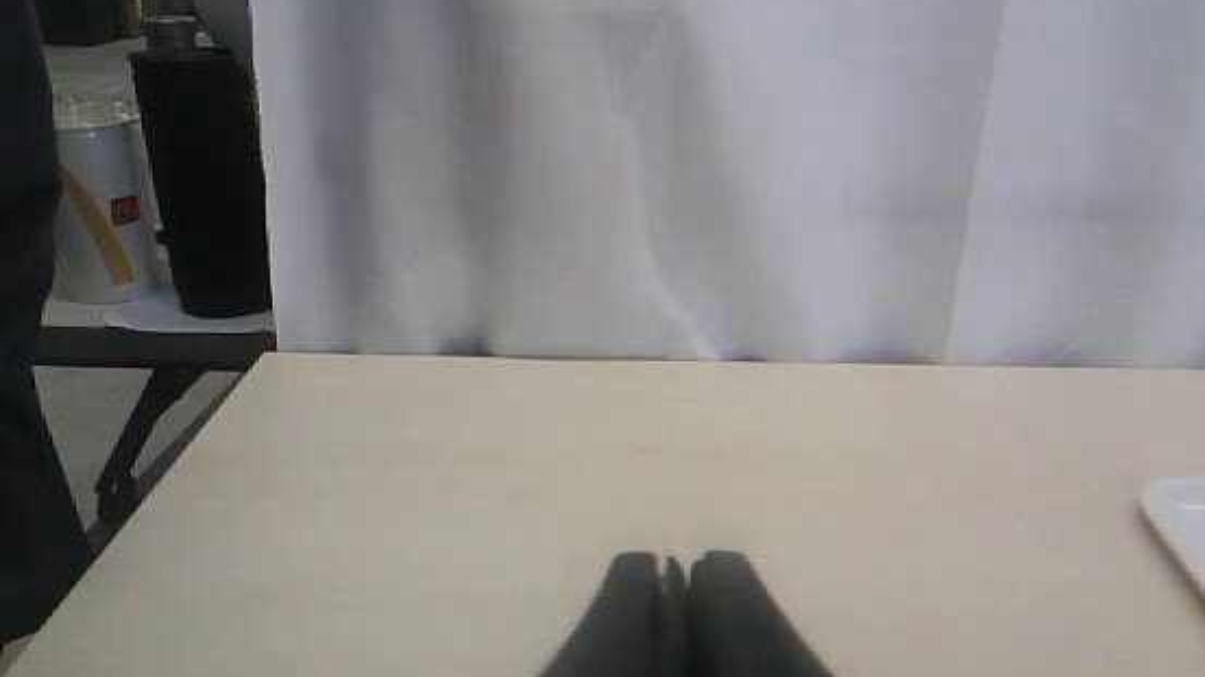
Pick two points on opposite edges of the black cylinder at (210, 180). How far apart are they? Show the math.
True size ≈ 19.4 cm
Edge pixels: (187, 50), (235, 313)
Size in pixels = √((235 − 187)² + (313 − 50)²) = 267 px
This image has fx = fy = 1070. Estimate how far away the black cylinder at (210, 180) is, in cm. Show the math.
Depth = focal length × true size ÷ size in pixels = 1070 × 19.4 ÷ 267 = 77.7 cm
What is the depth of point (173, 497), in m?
0.531
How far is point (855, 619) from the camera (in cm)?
47.0
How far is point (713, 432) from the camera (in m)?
0.617
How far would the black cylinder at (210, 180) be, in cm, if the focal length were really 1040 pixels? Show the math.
Depth = focal length × true size ÷ size in pixels = 1040 × 19.4 ÷ 267 = 75.6 cm
